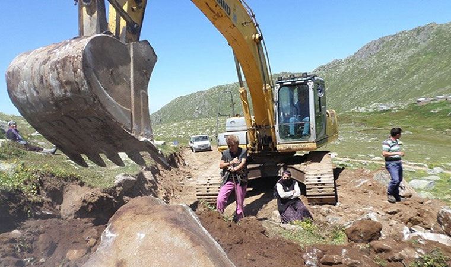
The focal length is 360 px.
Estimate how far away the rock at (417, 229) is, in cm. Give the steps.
Endpoints: (411, 230), (426, 229)
Physical size ~ 24.9 cm
Size in the image = sqrt((426 - 411)**2 + (230 - 229)**2) = 15 px
Depth = focal length * physical size / size in the image = 360 * 24.9 / 15 = 597.6 cm
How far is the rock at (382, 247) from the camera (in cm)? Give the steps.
Endpoints: (370, 246), (391, 247)
Physical size ~ 25.0 cm
Size in the image = sqrt((391 - 370)**2 + (247 - 246)**2) = 21 px
Depth = focal length * physical size / size in the image = 360 * 25.0 / 21 = 428.6 cm
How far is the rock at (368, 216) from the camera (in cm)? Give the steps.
Endpoints: (358, 219), (378, 221)
Physical size ~ 34.0 cm
Size in the image = sqrt((378 - 358)**2 + (221 - 219)**2) = 20 px
Depth = focal length * physical size / size in the image = 360 * 34.0 / 20 = 612.0 cm
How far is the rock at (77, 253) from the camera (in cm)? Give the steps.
Endpoints: (65, 255), (89, 251)
Physical size ~ 25.0 cm
Size in the image = sqrt((89 - 65)**2 + (255 - 251)**2) = 24 px
Depth = focal length * physical size / size in the image = 360 * 25.0 / 24 = 375.0 cm
